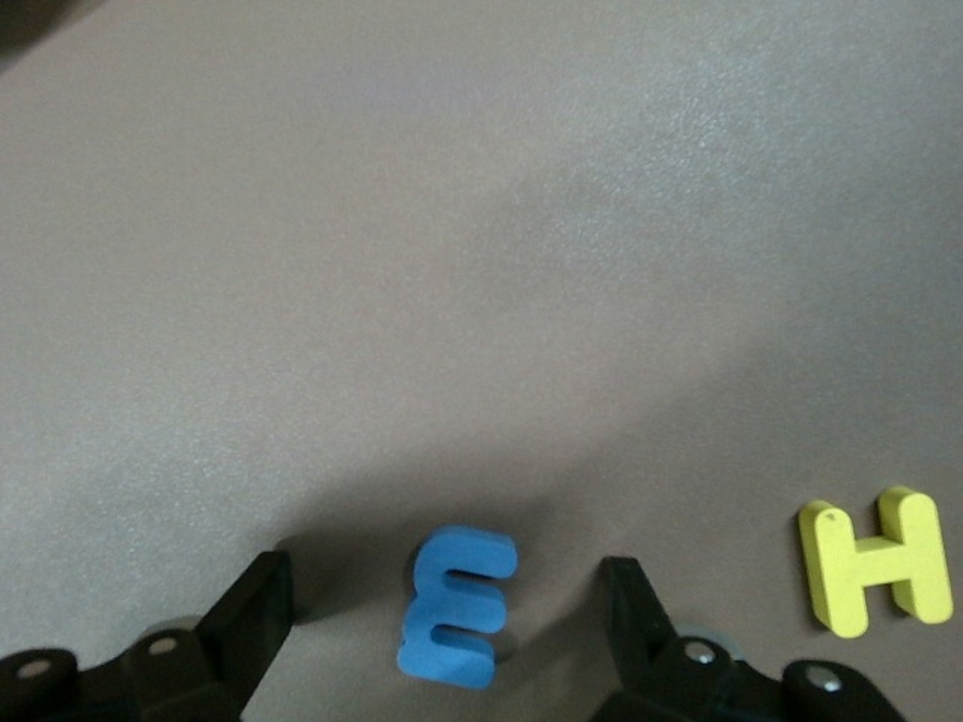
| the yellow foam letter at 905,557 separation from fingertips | 5 in |
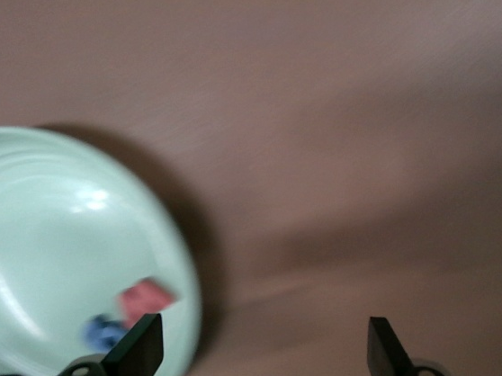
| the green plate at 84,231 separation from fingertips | 6 in |
